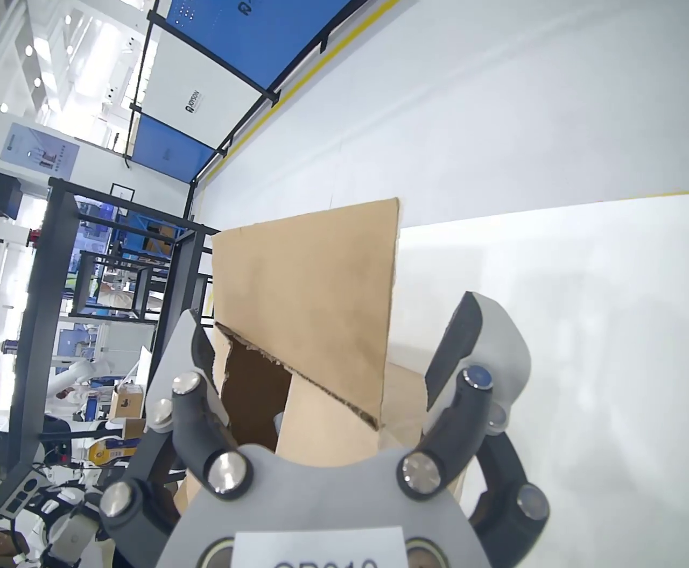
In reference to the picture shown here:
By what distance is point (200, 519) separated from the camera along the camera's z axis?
0.169 feet

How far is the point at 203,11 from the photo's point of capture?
1756 mm

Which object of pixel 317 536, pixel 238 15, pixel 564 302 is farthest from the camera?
pixel 238 15

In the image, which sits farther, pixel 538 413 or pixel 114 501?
pixel 538 413

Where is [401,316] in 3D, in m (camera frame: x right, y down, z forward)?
(0.085, 0.044, 0.328)

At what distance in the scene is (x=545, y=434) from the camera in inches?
7.98

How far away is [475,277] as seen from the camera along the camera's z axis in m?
0.267

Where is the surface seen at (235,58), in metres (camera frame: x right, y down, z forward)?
(-0.853, -1.960, 2.145)

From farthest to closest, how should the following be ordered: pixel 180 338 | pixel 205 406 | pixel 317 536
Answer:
1. pixel 180 338
2. pixel 205 406
3. pixel 317 536

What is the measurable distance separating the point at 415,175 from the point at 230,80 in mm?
2344

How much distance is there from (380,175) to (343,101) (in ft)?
2.560

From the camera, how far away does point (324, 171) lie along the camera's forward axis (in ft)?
5.585

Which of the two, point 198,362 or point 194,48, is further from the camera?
point 194,48

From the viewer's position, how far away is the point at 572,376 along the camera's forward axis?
19.6cm

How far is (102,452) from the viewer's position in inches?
25.23

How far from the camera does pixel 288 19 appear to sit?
5.919 feet

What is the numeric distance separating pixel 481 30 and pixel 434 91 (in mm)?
304

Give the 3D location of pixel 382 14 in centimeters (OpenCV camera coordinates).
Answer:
(32.6, -177.1, 156.4)

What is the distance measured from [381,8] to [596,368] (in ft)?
7.760

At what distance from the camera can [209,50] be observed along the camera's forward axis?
207.0 cm

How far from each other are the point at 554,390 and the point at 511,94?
1.148m

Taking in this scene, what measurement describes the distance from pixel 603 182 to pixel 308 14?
7.337 ft
